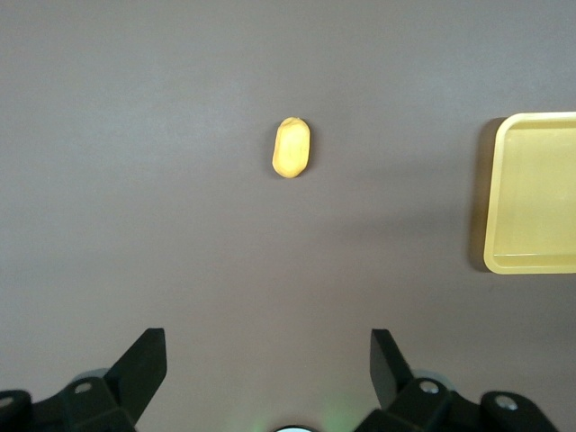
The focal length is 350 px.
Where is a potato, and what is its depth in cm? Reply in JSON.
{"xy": [292, 147], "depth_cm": 52.5}
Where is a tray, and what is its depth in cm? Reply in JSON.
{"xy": [540, 189], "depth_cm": 56.2}
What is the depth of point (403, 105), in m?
0.544
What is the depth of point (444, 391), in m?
0.103
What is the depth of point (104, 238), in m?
0.601
